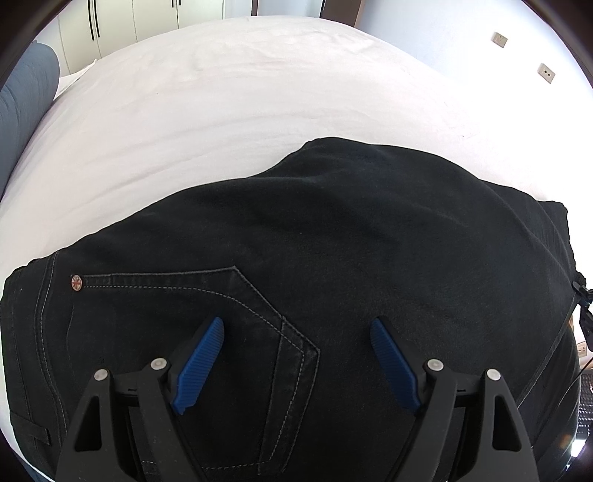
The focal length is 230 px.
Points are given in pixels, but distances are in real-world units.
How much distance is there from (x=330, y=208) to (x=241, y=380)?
4.69 inches

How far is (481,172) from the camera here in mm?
219

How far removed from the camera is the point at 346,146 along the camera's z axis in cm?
17.5

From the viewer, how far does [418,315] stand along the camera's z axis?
0.128 meters

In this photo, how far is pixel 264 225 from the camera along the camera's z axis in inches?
5.70

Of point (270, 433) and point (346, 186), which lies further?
point (346, 186)

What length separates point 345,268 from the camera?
0.445 feet

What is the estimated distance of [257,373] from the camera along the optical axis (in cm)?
11.5

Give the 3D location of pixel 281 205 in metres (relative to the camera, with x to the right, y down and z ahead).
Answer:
(-0.008, -0.028, 0.143)

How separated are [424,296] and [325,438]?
0.110 metres

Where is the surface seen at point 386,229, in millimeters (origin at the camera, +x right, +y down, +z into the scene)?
(60, -13, 139)

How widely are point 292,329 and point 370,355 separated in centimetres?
5.0

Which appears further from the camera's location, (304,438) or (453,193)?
(453,193)

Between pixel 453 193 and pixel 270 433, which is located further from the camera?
pixel 453 193

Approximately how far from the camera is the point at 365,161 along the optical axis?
166 millimetres

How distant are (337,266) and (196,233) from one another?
3.65 inches

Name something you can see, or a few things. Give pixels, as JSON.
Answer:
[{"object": "white bed", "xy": [241, 93]}, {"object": "grey pillow", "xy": [22, 104]}]

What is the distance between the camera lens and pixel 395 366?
0.283ft
